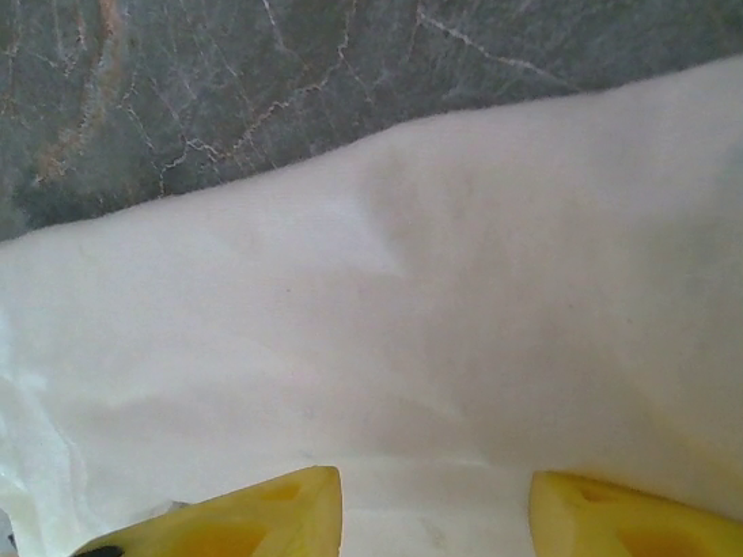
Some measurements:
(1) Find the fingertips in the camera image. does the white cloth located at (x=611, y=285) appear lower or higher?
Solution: higher
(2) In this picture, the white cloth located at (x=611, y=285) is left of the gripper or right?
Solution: right
